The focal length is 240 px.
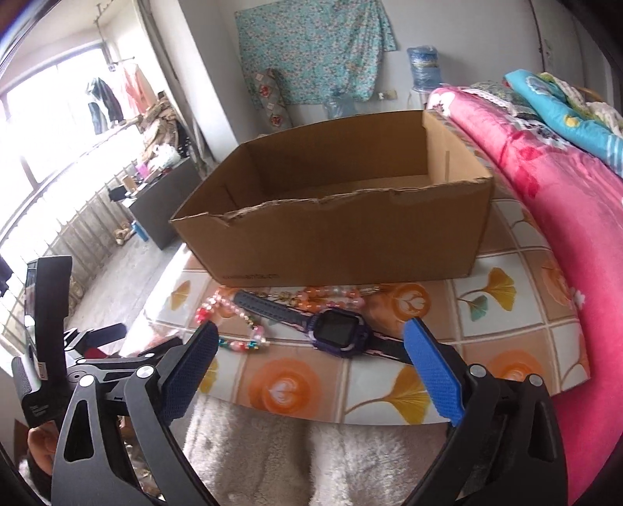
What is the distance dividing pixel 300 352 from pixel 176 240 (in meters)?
1.539

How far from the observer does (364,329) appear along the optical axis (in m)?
0.193

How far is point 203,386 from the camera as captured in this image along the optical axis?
20.5 cm

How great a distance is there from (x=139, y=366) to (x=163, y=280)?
0.844 feet

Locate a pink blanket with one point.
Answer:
(565, 234)

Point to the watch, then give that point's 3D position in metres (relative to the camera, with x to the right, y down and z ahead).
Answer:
[339, 331], at (0.026, 0.063, 0.198)

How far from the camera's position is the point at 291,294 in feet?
0.851

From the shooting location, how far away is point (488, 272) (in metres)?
0.198

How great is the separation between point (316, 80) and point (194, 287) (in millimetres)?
2106

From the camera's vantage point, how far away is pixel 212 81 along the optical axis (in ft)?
4.348

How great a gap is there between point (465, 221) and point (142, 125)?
2473mm

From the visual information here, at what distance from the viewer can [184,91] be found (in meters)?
1.362

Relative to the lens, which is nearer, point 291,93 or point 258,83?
point 258,83

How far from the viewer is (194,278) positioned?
1.074 feet

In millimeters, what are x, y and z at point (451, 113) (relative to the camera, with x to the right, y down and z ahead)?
(450, -456, 555)

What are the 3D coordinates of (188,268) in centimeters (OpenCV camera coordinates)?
(-19.3, 1.7, 34.9)

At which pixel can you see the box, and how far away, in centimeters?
(343, 238), 19.5 centimeters

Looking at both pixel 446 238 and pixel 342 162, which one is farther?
pixel 342 162

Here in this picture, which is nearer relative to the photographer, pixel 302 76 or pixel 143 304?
pixel 143 304

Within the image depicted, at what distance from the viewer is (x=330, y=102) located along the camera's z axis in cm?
169.6
